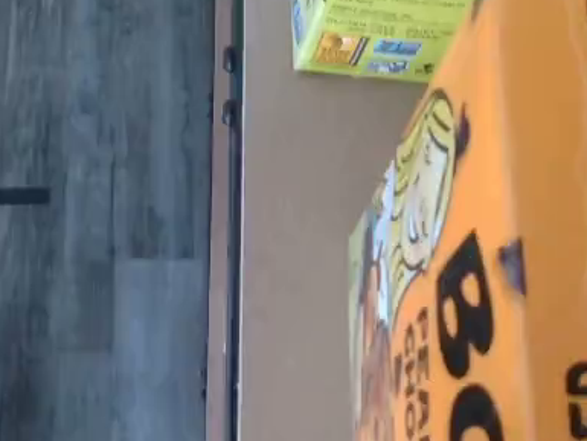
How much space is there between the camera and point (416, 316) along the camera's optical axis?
170mm

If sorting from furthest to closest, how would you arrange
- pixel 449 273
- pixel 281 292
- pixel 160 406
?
pixel 160 406, pixel 281 292, pixel 449 273

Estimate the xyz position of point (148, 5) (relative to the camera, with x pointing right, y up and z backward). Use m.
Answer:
(-0.169, 0.252, -1.106)

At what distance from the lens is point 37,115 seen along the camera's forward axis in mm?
1050

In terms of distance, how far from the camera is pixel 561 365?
0.119 meters

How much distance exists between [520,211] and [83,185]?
3.085 ft

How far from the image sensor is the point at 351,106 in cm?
29.2

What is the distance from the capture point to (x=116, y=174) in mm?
1035

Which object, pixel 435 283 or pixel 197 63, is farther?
pixel 197 63

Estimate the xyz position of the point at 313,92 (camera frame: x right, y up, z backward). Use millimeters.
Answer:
(6, 41, -293)

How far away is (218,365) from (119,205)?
231mm

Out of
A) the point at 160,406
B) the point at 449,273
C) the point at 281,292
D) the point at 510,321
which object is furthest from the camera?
the point at 160,406

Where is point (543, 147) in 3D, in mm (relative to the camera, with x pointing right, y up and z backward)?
(36, 10, -129)

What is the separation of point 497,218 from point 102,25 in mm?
1021

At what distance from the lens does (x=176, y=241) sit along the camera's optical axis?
1016mm

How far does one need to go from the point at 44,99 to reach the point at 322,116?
82.4 cm

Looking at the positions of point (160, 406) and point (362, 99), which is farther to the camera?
point (160, 406)

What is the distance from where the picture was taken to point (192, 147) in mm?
1054

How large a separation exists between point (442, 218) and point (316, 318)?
0.392 feet

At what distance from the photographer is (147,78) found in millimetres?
1076

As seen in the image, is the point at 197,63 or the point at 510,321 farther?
the point at 197,63

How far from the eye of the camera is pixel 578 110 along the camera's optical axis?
13.1 cm

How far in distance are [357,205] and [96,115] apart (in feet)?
2.682
